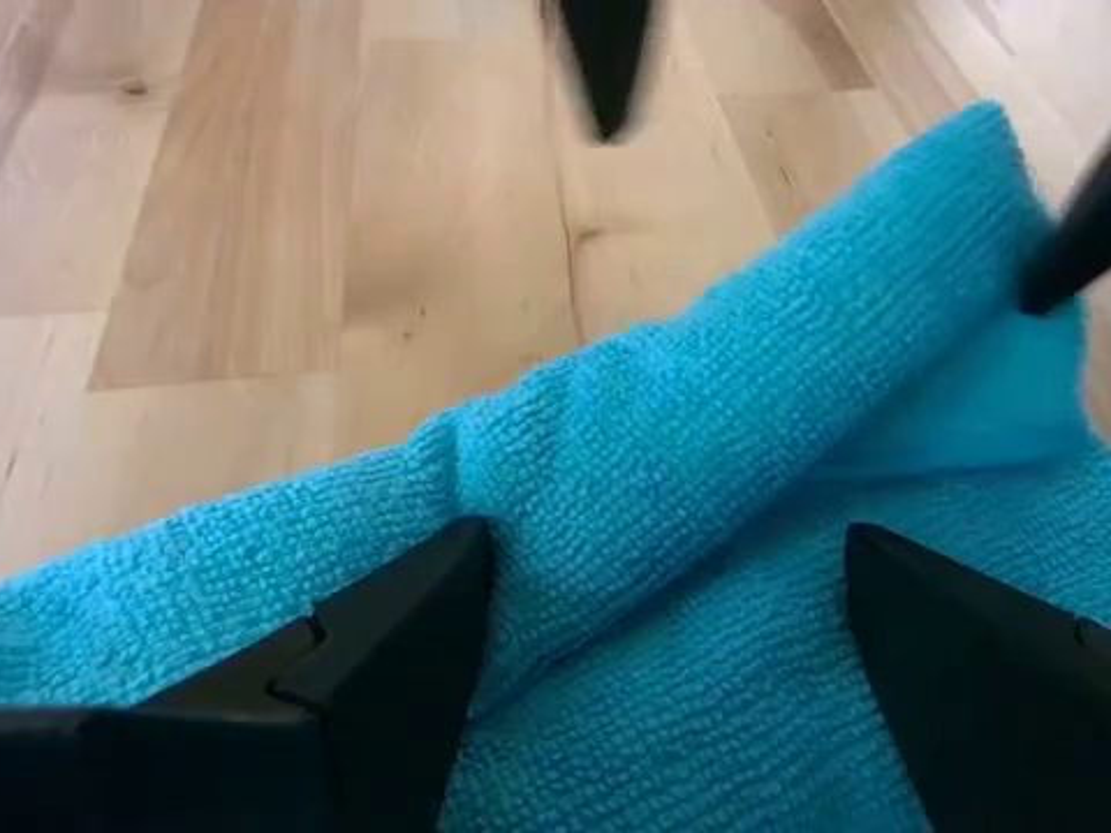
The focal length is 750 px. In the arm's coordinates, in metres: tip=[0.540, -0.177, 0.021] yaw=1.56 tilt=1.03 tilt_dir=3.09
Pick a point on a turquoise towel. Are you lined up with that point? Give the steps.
Turquoise towel: at (848, 396)
Going straight down, the gripper lands at: (668, 555)
Gap right in the picture: about 0.023 m
Gap up in the picture: about 0.014 m
Picture right, in the arm's axes = (cos(yaw), sin(yaw)) = (cos(1.56), sin(1.56)) = (0.011, 1.000)
Picture up, in the arm's axes = (-sin(yaw), cos(yaw)) = (-1.000, 0.011)
Move = gap right * picture right + gap up * picture up = 0.023 * (0.011, 1.000) + 0.014 * (-1.000, 0.011) = (-0.014, 0.023) m
Target = tip + move = (0.540, -0.177) + (-0.014, 0.023) = (0.526, -0.154) m
Length of the move = sqrt((-0.014)^2 + 0.023^2) = 0.027 m
Lined up (within 0.02 m)? 0.027 >= 0.02, so no
